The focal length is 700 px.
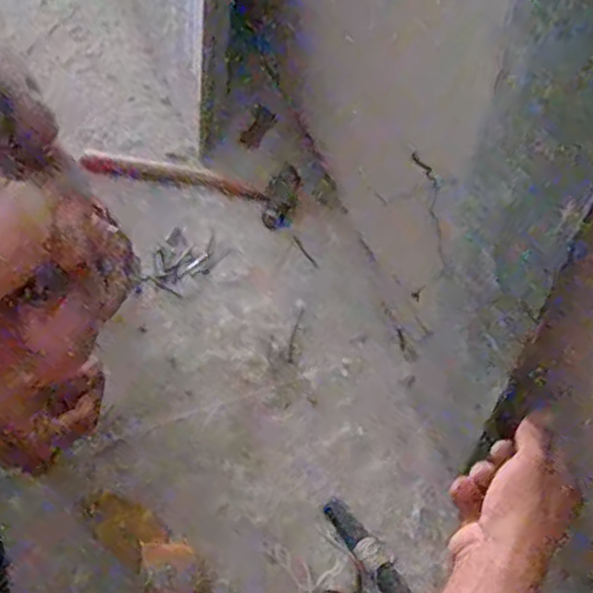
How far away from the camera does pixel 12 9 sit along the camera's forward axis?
1.297m

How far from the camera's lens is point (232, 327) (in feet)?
2.730

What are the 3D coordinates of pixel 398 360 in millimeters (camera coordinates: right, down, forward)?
(114, 76, 788)

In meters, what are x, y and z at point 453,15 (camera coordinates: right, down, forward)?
(0.184, -0.322, 0.899)

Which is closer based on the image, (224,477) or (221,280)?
(224,477)

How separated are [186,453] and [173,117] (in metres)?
0.540

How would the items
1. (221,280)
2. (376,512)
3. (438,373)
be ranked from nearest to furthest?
1. (376,512)
2. (438,373)
3. (221,280)

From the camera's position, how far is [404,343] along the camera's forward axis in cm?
79.5

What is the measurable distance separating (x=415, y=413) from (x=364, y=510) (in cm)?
12.4

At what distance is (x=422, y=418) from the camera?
2.489 ft

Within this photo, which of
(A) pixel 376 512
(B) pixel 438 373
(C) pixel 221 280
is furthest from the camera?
(C) pixel 221 280

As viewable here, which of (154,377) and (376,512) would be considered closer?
(376,512)

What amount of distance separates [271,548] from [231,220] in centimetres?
43.8

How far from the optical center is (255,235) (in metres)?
0.917

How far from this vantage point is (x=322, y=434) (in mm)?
754

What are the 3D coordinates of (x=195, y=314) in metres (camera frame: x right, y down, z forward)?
(-0.121, 0.025, 0.841)

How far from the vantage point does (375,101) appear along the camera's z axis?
36.87 inches

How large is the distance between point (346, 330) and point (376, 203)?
0.171m

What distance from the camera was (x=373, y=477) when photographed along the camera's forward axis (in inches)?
28.58

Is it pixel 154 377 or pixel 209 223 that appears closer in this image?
pixel 154 377

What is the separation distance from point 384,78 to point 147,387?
1.595 ft

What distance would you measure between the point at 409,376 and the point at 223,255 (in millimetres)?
289

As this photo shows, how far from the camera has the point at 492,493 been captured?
1.506 ft
